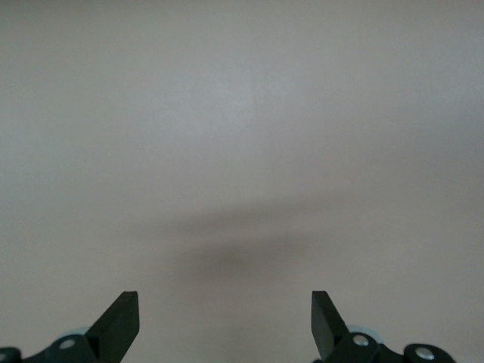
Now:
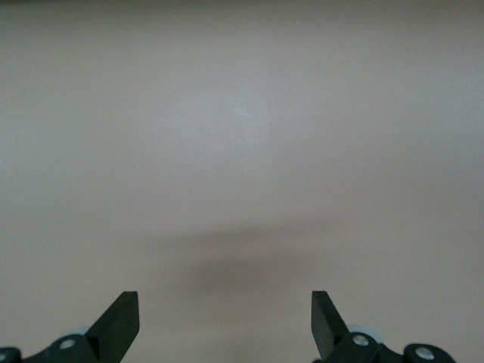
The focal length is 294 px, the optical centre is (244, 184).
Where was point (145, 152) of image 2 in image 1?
[118, 139]
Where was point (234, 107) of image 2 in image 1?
[213, 83]
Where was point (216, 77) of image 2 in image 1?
[192, 50]
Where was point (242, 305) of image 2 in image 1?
[234, 299]
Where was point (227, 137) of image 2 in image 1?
[207, 118]
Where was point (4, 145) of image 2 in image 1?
out of view
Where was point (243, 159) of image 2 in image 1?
[226, 141]
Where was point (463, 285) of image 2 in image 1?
[471, 267]
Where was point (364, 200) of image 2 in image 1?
[361, 180]
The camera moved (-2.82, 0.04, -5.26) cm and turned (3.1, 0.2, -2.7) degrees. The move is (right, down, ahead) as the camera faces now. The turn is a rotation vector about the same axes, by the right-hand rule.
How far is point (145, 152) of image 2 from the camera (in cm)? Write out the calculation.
Same point in image 1: (118, 139)
Lens distortion: small
Without the rotation = (118, 139) rotated by (-3.1, -0.2, 2.7) degrees = (120, 149)
Disparity in x = 120 - 145 = -25 px
Pixels from centre = 120 - 244 = -124 px
Depth = (focal length * move right - pixels from centre * move ahead) / disparity = (294 * (-2.82) - (-124) * (-5.26)) / (-25) = (-829.08 - 652.24) / (-25) = -1481.32 / (-25) = 59.3 cm
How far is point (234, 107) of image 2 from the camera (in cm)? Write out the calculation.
Same point in image 1: (213, 83)
Lens distortion: small
Without the rotation = (213, 83) rotated by (-3.1, -0.2, 2.7) degrees = (217, 99)
Disparity in x = 217 - 234 = -17 px
Pixels from centre = 217 - 244 = -27 px
Depth = (focal length * move right - pixels from centre * move ahead) / disparity = (294 * (-2.82) - (-27) * (-5.26)) / (-17) = (-829.08 - 142.02) / (-17) = -971.1 / (-17) = 57.1 cm
